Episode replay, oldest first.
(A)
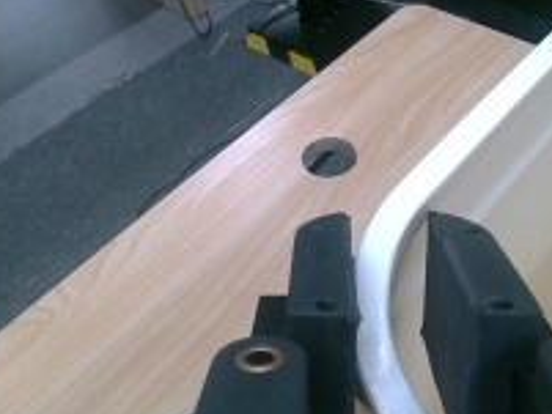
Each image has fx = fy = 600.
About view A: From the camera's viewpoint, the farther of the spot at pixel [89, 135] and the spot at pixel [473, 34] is the spot at pixel [89, 135].
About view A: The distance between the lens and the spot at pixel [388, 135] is 0.5 meters.
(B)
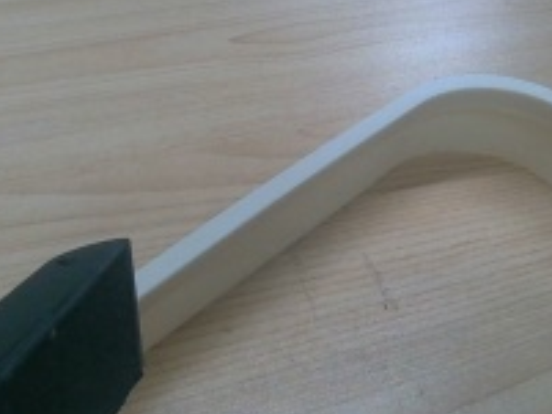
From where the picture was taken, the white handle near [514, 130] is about 0.2 meters away.
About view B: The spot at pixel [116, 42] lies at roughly 0.2 meters from the camera.
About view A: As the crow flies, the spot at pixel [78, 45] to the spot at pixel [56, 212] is 0.6 meters.
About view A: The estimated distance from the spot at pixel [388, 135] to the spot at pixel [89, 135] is 1.1 meters.
